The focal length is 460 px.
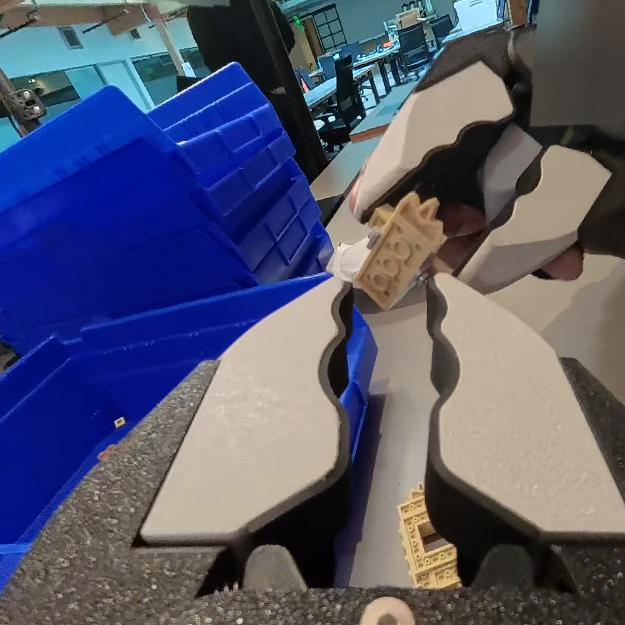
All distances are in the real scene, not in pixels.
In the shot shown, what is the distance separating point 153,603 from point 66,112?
15.17 inches

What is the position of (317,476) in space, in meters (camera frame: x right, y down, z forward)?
(0.002, 0.025, 0.071)

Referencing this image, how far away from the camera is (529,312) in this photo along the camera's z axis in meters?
0.374

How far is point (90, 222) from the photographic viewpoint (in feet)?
1.371

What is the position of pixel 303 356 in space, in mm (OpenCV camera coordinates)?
(-1, 9, 97)

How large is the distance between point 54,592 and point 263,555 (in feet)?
0.083

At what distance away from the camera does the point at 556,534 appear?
0.187ft

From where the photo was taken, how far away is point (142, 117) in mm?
356

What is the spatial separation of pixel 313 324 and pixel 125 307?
39.3cm

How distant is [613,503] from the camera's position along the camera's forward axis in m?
0.059

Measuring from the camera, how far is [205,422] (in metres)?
0.084

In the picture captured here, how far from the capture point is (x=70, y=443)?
0.453 m

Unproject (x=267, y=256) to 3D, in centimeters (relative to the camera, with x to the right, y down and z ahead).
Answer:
(-3.5, -5.1, 43.9)

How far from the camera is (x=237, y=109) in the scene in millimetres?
536

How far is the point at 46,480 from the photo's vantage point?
42.8cm
